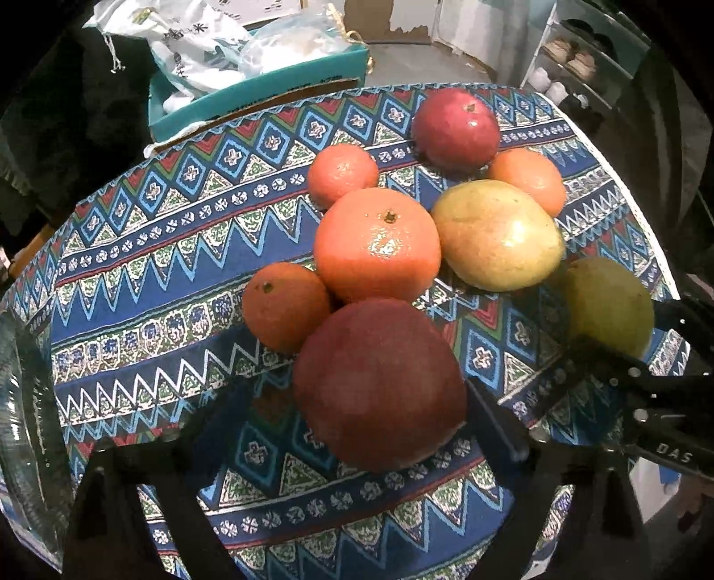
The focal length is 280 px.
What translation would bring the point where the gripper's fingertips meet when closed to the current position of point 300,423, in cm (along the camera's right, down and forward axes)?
(-2.9, 3.2, 0.6)

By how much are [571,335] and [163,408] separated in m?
0.245

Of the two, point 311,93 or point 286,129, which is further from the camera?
point 311,93

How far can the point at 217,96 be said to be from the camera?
254 millimetres

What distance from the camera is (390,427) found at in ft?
0.270

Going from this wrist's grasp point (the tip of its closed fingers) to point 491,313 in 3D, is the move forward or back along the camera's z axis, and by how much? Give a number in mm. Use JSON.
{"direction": "forward", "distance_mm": 33}

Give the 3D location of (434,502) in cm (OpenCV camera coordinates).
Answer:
(4.4, 11.1, 11.6)

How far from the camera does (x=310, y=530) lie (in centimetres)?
11.0

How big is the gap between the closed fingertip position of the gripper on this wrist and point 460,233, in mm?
89

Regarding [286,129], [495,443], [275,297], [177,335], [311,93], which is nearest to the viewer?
[495,443]

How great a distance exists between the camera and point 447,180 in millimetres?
196

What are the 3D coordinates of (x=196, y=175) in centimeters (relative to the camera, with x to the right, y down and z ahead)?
(-12.6, -9.9, 17.4)

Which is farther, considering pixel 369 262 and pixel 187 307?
pixel 187 307

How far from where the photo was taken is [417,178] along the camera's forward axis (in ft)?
0.637

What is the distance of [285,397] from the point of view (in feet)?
0.462

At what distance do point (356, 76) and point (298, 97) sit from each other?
10.5 centimetres

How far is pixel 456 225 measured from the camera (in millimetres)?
134

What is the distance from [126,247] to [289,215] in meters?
0.135

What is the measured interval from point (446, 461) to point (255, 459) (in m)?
0.106

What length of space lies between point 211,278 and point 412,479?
0.170 m

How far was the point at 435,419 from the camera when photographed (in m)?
0.087

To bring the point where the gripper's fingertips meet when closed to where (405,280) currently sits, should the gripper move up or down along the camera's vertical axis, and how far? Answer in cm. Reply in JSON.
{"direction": "up", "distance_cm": 4.4}

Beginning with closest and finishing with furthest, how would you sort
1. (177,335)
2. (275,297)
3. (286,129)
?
1. (275,297)
2. (177,335)
3. (286,129)

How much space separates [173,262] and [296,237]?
89 millimetres

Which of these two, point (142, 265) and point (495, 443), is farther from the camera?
point (142, 265)

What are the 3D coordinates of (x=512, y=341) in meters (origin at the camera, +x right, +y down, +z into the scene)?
(0.103, 0.027, 0.156)

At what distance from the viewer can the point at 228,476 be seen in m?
0.119
